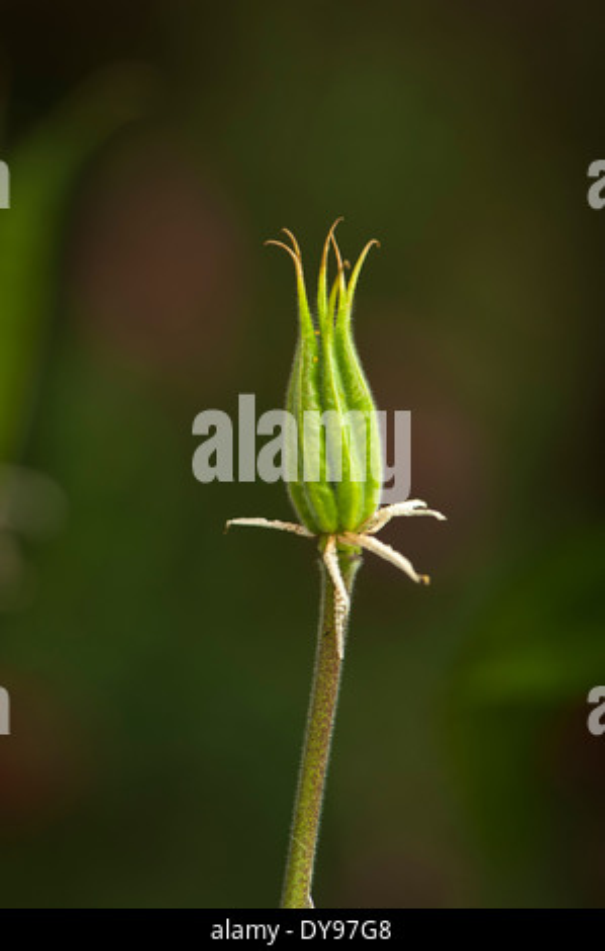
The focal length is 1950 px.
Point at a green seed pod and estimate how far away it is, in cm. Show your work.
Pixel: (330, 409)
Endpoints: (334, 223), (338, 531)
Size in the image = sqrt((338 - 334)^2 + (531 - 223)^2) = 308 px
True size ≈ 2.8 cm
Depth = focal length * true size / size in the image = 1950 * 2.8 / 308 = 17.7 cm
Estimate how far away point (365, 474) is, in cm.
18.0
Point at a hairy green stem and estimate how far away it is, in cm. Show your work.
Pixel: (314, 743)
Endpoints: (294, 905), (342, 553)
Size in the image = sqrt((342 - 294)^2 + (905 - 553)^2) = 355 px
True size ≈ 3.1 cm
Depth = focal length * true size / size in the image = 1950 * 3.1 / 355 = 17.0 cm
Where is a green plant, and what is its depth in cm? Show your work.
Pixel: (330, 516)
Endpoints: (312, 905), (330, 231)
Size in the image = sqrt((330 - 312)^2 + (905 - 231)^2) = 674 px
True size ≈ 6.2 cm
Depth = focal length * true size / size in the image = 1950 * 6.2 / 674 = 17.9 cm
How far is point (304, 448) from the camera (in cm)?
17.9
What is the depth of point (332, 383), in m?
0.18
